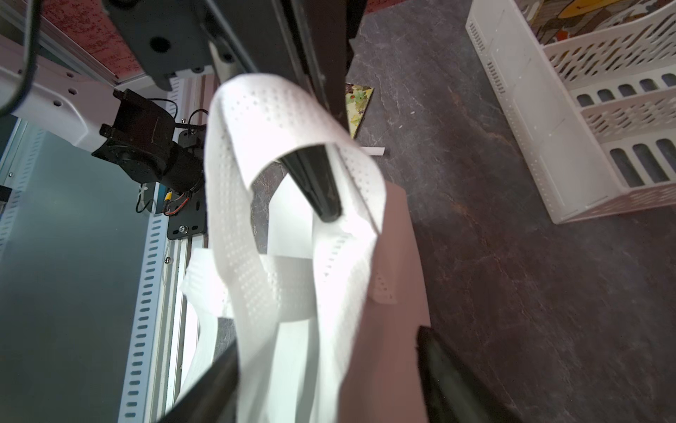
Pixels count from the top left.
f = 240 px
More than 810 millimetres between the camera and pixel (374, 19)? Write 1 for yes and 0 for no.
0
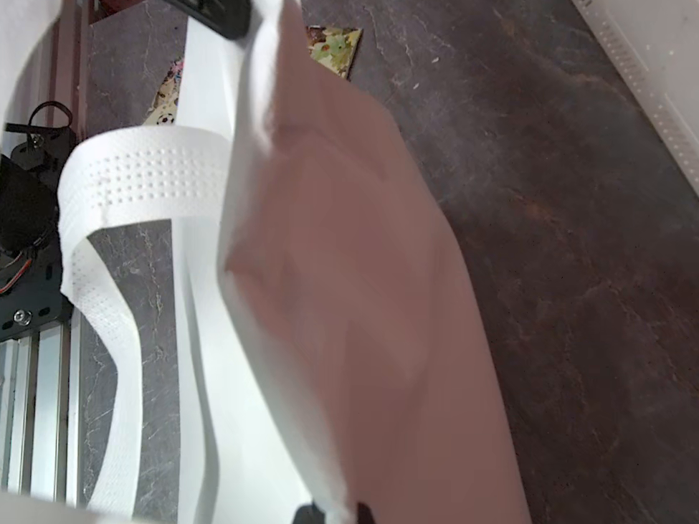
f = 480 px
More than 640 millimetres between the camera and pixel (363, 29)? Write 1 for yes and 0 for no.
0
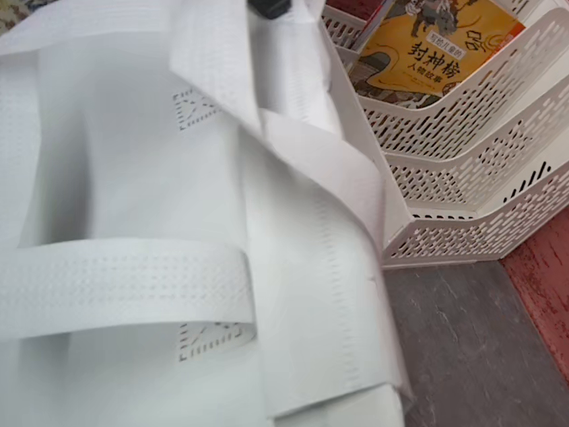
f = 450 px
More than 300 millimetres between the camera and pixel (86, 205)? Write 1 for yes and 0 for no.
0
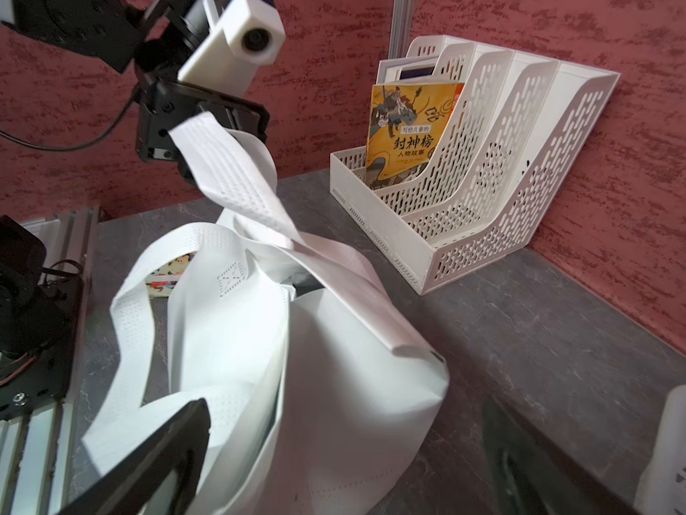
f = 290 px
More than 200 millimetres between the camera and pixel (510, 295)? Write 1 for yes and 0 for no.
1
